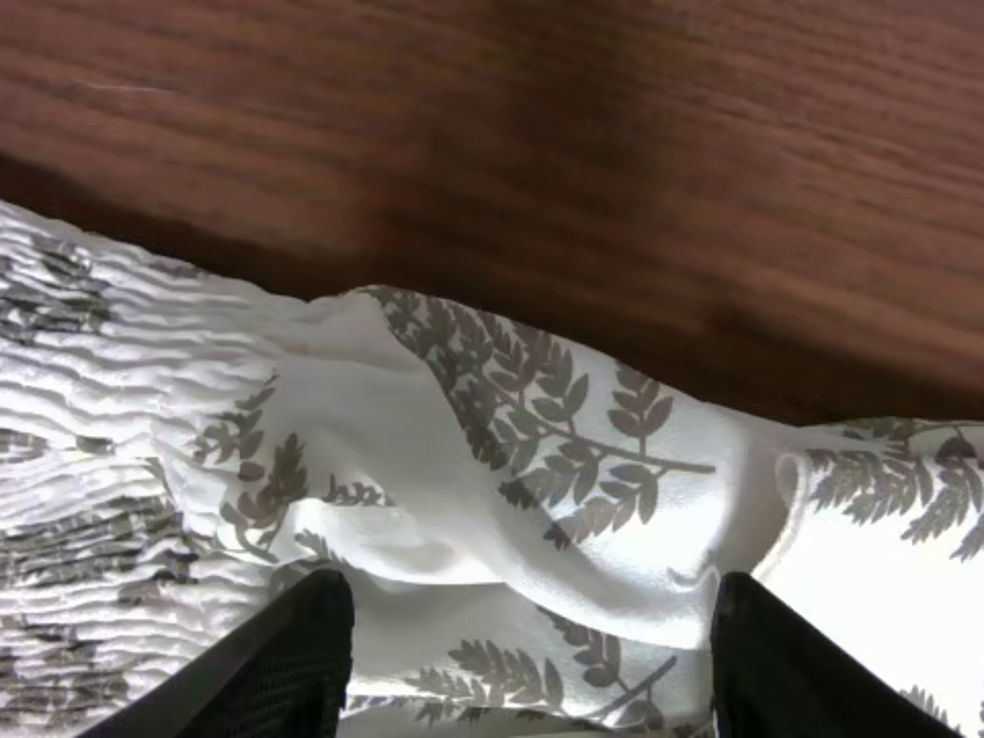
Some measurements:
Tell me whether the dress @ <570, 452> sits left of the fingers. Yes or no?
no

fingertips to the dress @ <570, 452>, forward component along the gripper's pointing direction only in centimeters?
6.0 centimetres or so.

